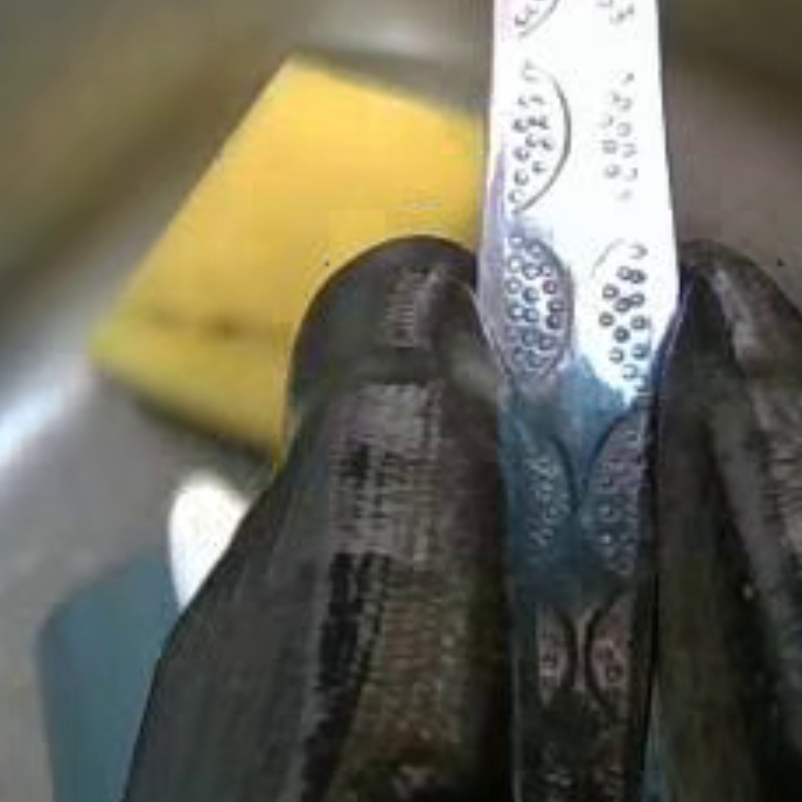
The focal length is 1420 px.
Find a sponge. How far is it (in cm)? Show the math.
Location: (337, 166)
Opposite edges: (187, 420), (414, 99)
Apparent span = sqrt((414 - 187)^2 + (420 - 99)^2) = 393 px
Physical span: about 9.3 cm
Depth = focal length * physical span / apparent span = 1420 * 9.3 / 393 = 33.6 cm
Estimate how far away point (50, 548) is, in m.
0.31
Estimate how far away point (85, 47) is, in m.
0.30
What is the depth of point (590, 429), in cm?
8.8
